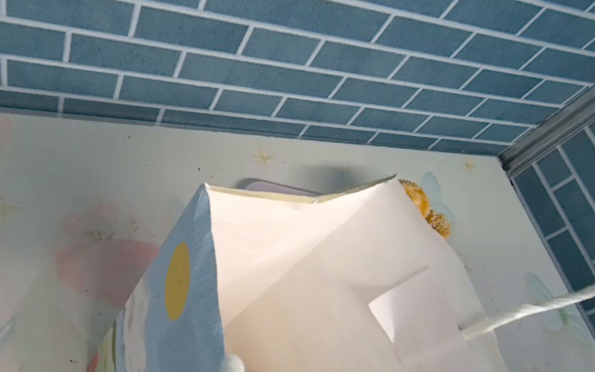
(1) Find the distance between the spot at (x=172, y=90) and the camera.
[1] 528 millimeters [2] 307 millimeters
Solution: [1]
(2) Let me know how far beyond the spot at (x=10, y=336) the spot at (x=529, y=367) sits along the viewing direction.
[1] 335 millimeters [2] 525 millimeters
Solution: [1]
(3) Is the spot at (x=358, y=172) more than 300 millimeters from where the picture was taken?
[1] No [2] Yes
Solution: [2]
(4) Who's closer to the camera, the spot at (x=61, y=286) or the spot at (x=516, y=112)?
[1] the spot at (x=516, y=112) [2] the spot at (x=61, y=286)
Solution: [2]
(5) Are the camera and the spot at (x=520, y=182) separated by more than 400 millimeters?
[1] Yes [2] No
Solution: [1]
